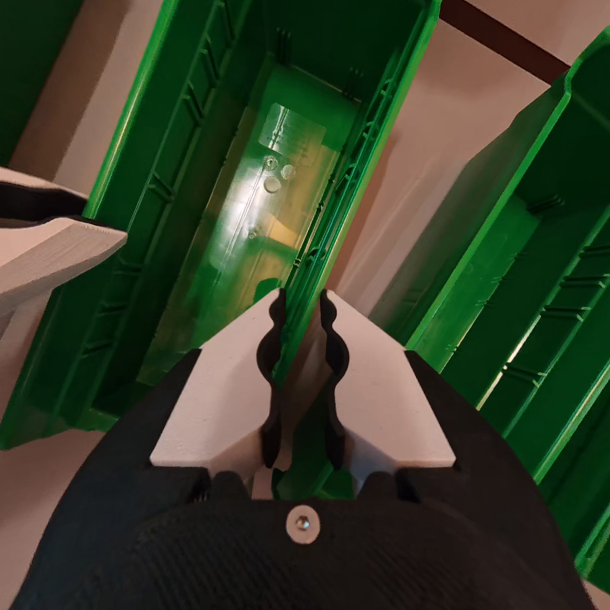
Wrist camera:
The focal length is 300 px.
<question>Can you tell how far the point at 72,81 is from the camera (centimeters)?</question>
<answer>21.3 cm</answer>
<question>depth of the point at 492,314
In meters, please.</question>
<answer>0.236 m</answer>
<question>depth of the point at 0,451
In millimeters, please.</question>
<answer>216 mm</answer>
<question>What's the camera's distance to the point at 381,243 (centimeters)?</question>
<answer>24.0 cm</answer>
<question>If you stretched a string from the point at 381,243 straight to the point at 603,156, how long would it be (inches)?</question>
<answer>5.4 in</answer>
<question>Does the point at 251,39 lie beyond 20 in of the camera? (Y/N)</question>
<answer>N</answer>
